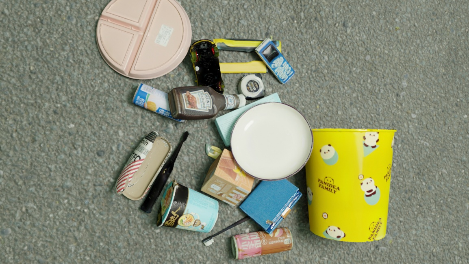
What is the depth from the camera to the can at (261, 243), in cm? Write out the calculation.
Edge pixels: (231, 248), (292, 237)
Actual size across the line of sight ≈ 15.2 cm
Apparent size = √((292 - 231)² + (248 - 237)²) = 62 px
Focal length ≈ 370 px
Distance from the camera = focal length × actual size / apparent size = 370 × 15.2 / 62 = 90.7 cm
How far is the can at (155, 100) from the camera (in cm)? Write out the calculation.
Edge pixels: (132, 99), (185, 120)
Actual size across the line of sight ≈ 13.6 cm
Apparent size = √((185 - 132)² + (120 - 99)²) = 57 px
Distance from the camera = focal length × actual size / apparent size = 370 × 13.6 / 57 = 88.3 cm
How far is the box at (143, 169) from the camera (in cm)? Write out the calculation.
Edge pixels: (161, 136), (125, 196)
Actual size across the line of sight ≈ 16.3 cm
Apparent size = √((161 - 125)² + (196 - 136)²) = 70 px
Distance from the camera = focal length × actual size / apparent size = 370 × 16.3 / 70 = 86.2 cm
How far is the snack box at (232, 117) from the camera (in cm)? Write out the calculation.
Edge pixels: (217, 129), (281, 102)
Actual size across the line of sight ≈ 17.6 cm
Apparent size = √((281 - 217)² + (129 - 102)²) = 69 px
Distance from the camera = focal length × actual size / apparent size = 370 × 17.6 / 69 = 94.4 cm
